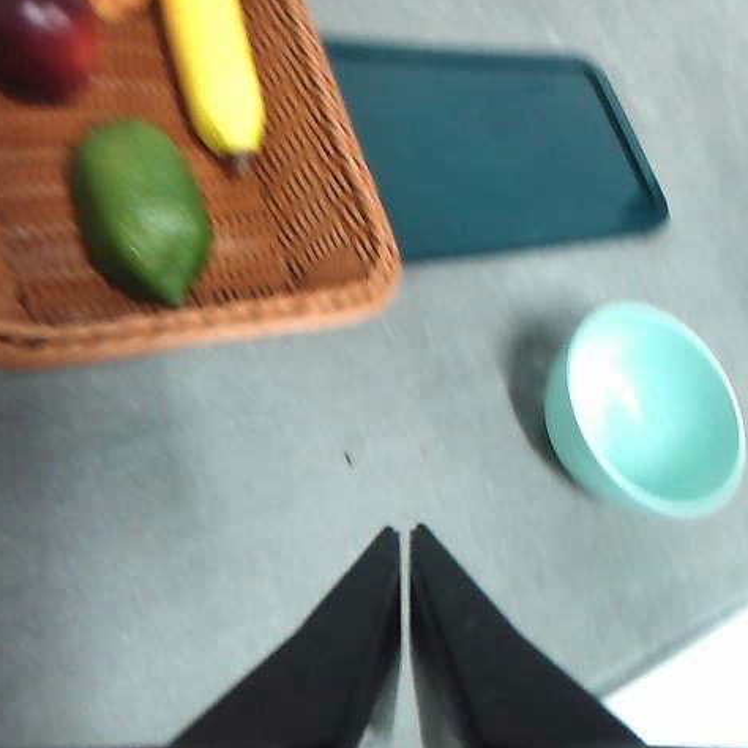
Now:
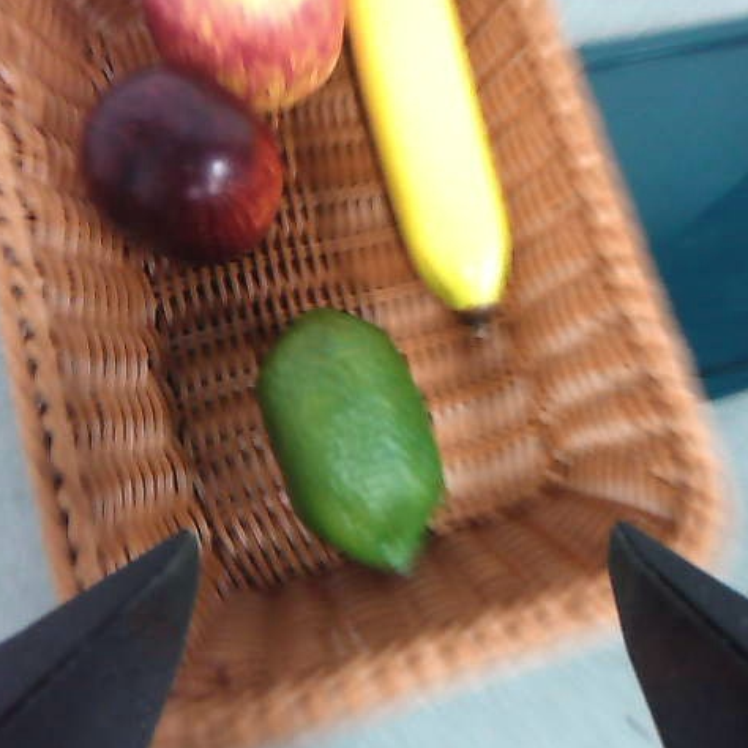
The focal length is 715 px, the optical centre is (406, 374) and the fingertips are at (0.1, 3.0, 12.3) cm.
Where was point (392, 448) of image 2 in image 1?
[173, 201]
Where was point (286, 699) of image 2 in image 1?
[77, 332]
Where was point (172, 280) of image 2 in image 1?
[0, 113]
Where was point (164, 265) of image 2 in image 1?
out of view
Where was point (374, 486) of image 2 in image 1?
[158, 221]
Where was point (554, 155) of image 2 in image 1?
[297, 59]
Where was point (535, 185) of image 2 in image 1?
[285, 81]
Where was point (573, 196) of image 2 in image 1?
[309, 83]
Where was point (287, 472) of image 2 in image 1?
[92, 213]
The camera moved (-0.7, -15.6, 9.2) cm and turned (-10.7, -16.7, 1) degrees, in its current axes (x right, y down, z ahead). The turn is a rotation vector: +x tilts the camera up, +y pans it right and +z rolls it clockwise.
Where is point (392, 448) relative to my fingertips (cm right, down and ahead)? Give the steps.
Same point in image 1: (173, 201)
Lens distortion: small
With the camera's turn undone = (173, 201) rotated by (10.7, 16.7, -1) degrees = (378, 66)
Parallax in y = 66 − 448 = -382 px
Pixels from centre = 66 − 374 = -308 px
Depth = (focal length × move down − pixels from centre × move ahead) ÷ parallax = (715 × (-15.6) − (-308) × 9.2) ÷ (-382) = (-11154 − (-2833.6)) ÷ (-382) = -8320.4 ÷ (-382) = 21.8 cm
Right of the camera = (x − centre x) × depth ÷ focal length = (392 − 406) × 21.8 ÷ 715 = -0.4 cm
Down from the camera = (y − centre y) × depth ÷ focal length = (448 − 374) × 21.8 ÷ 715 = 2.3 cm
From the fingertips = (right, down, depth) − fingertips = (-0.4, 2.3, 21.8) − (0.1, 3.0, 12.3) = (-0.5, -0.7, 9.5) cm
Between the fingers? no
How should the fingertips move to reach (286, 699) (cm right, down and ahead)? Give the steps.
Same point in image 1: (77, 332)
Lens distortion: small
With the camera's turn undone = (77, 332) rotated by (10.7, 16.7, -1) degrees = (299, 207)
Parallax in y = 207 − 699 = -492 px
Pixels from centre = 207 − 374 = -167 px
Depth = (focal length × move down − pixels from centre × move ahead) ÷ parallax = (715 × (-15.6) − (-167) × 9.2) ÷ (-492) = (-11154 − (-1536.4)) ÷ (-492) = -9617.6 ÷ (-492) = 19.5 cm
Right of the camera = (x − centre x) × depth ÷ focal length = (286 − 406) × 19.5 ÷ 715 = -3.3 cm
Down from the camera = (y − centre y) × depth ÷ focal length = (699 − 374) × 19.5 ÷ 715 = 8.9 cm
From the fingertips = (right, down, depth) − fingertips = (-3.3, 8.9, 19.5) − (0.1, 3.0, 12.3) = (-3.4, 5.9, 7.2) cm
Between the fingers? no
